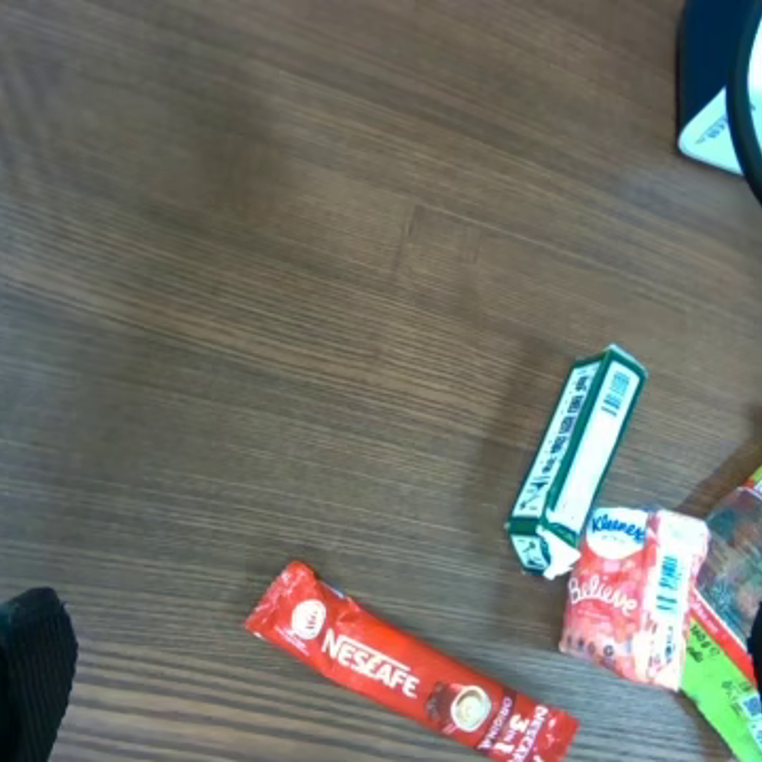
The fingertips would come level with the red snack bar at (310,621) after a forward move of 5 inches.
Relative to my fingers, the red snack bar at (310,621) is on my left.
